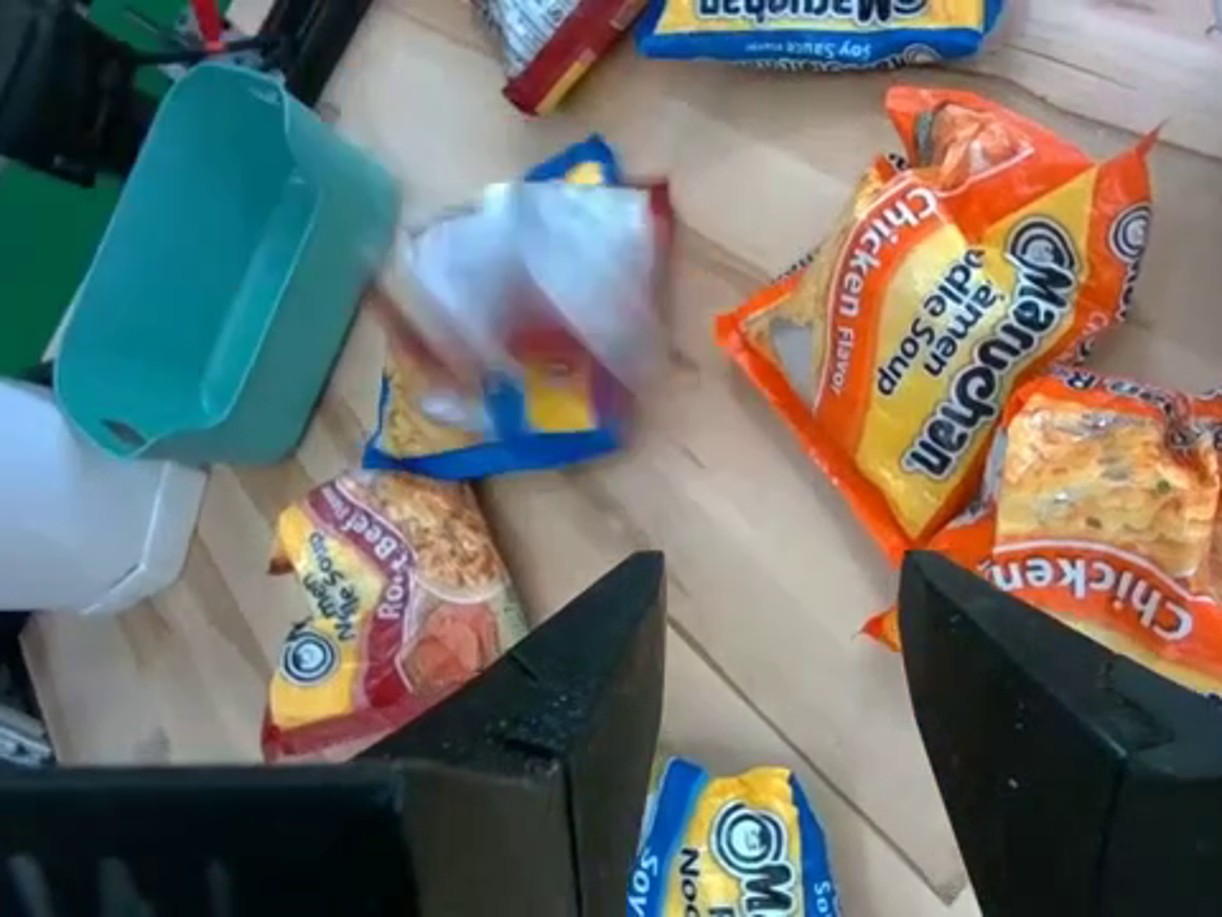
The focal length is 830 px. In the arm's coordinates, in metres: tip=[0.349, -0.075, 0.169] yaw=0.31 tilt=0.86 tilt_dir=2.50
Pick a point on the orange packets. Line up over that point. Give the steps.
Orange packets: pixel (983, 281)
Going straight down, the gripper lands at: (1076, 662)
Gap right in the image ≈ -0.001 m
Gap up in the image ≈ 0.101 m
Image right, in the arm's axes = (cos(yaw), sin(yaw)) = (cos(0.31), sin(0.31)) = (0.952, 0.305)
Image up, in the arm's axes = (-sin(yaw), cos(yaw)) = (-0.305, 0.952)
Move = gap right × image right + gap up × image up = -0.001 × (0.952, 0.305) + 0.101 × (-0.305, 0.952) = (-0.032, 0.096) m
Goal = tip + move = (0.349, -0.075) + (-0.032, 0.096) = (0.317, 0.021) m
Length of the move = √((-0.032)² + 0.096²) = 0.101 m
Lined up before the move (within 0.02 m)? 0.101 ≥ 0.02, so no
